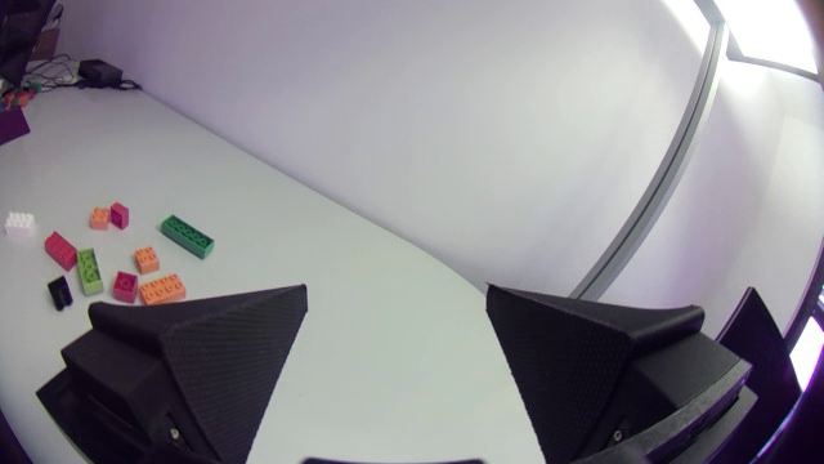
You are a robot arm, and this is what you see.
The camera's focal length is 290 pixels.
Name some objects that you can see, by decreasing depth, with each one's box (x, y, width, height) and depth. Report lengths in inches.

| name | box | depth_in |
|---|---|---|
| lime green toy brick | [161, 215, 53, 44] | 14.2 |
| orange toy brick | [139, 275, 46, 30] | 10.9 |

